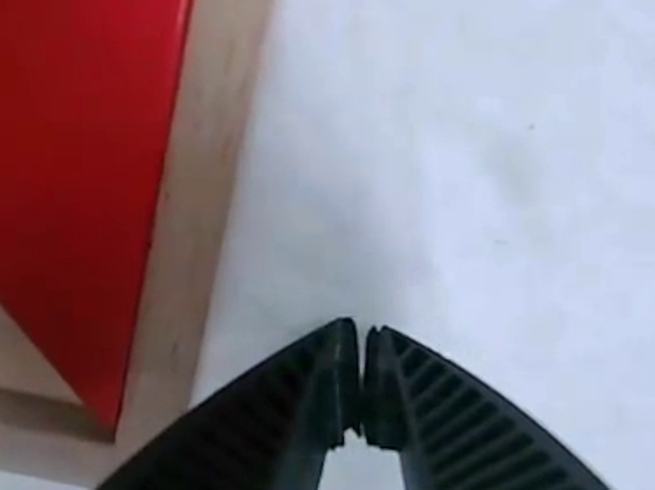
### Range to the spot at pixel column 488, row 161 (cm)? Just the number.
11.8

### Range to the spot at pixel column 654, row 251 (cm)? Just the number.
12.2

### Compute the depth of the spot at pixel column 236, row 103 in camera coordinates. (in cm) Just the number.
10.9

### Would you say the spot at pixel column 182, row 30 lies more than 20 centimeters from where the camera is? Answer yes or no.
No.

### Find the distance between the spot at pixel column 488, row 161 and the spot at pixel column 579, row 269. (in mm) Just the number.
23

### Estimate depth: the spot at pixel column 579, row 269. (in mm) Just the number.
124

